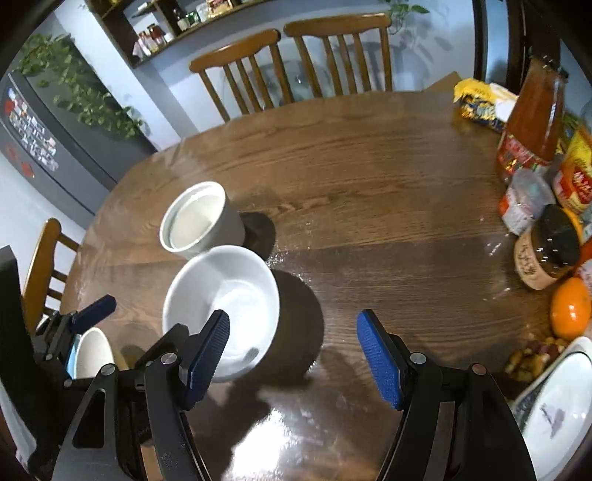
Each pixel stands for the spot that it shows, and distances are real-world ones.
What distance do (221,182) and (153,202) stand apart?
6.56 inches

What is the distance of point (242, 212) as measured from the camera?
10.96 inches

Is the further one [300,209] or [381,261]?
[300,209]

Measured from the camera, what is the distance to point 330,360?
173 millimetres

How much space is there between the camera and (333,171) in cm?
26.6

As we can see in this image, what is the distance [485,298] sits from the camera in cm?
15.0

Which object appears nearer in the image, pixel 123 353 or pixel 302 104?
pixel 123 353

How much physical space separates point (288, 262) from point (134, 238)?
0.31 metres

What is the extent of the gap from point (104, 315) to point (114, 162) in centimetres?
130.3

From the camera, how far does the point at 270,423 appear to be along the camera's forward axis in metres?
0.16

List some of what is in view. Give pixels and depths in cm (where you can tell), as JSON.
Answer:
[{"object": "round wooden table", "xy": [370, 192], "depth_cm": 23.7}, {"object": "wide bowl", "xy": [225, 307]}, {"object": "patterned dish", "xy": [555, 407]}]

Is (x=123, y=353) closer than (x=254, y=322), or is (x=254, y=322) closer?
(x=254, y=322)

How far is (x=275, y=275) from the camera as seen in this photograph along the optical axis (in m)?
0.22

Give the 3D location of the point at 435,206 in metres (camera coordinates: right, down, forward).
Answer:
(0.151, -0.050, 0.206)

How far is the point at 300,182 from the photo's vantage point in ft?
0.89

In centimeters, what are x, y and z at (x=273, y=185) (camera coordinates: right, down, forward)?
(-2.6, -8.7, 28.3)

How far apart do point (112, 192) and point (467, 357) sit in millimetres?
829

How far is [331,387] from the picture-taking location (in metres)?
0.16
